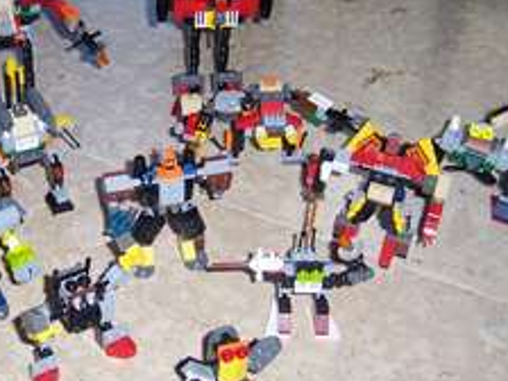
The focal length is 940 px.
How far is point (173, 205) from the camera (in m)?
0.569
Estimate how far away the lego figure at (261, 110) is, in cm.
66.1
